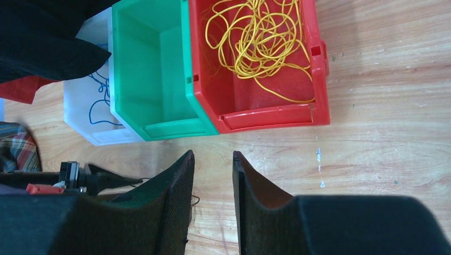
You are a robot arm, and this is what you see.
Which way should the end effector shift to line up with the red garment @ 17,90, left or right?
=> left
How much approach distance remains between the fingertips and the red garment @ 17,90, in mm? Number only.
=> 141
